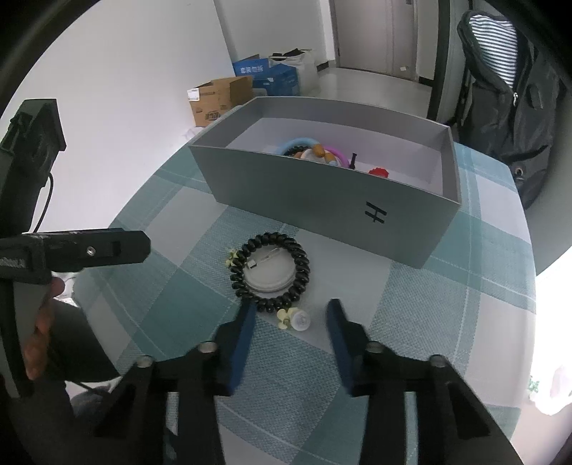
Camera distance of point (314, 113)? 17.2 centimetres
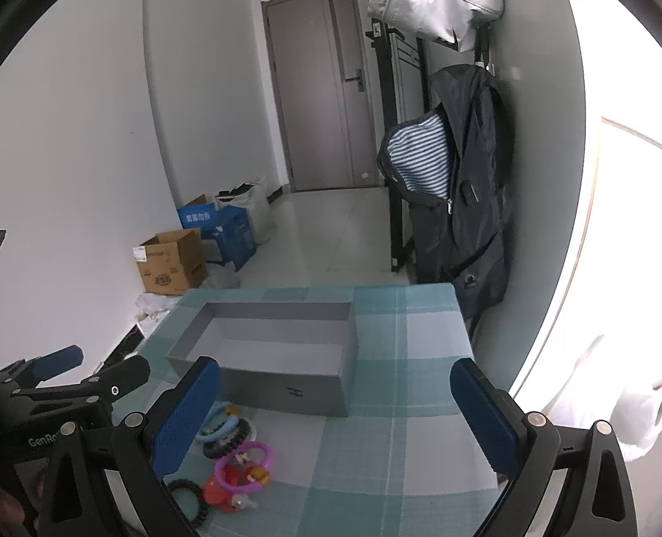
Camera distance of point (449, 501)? 13.5 centimetres
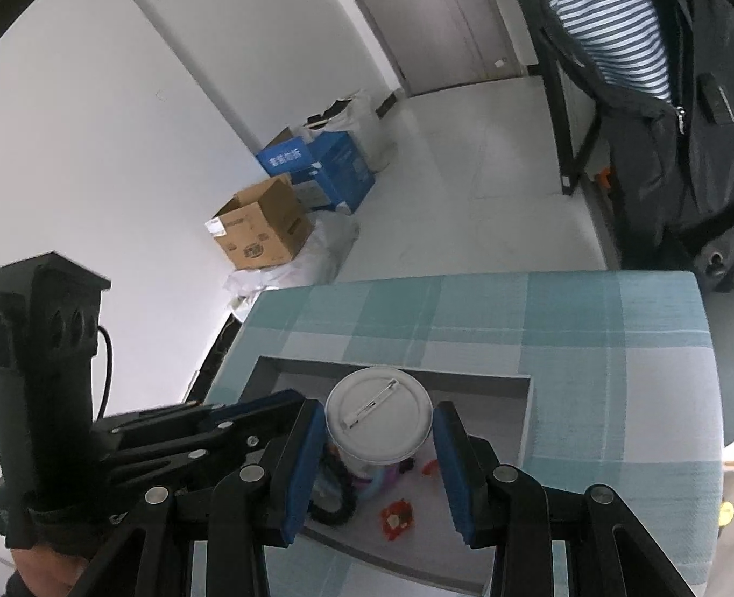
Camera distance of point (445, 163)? 122.5 centimetres
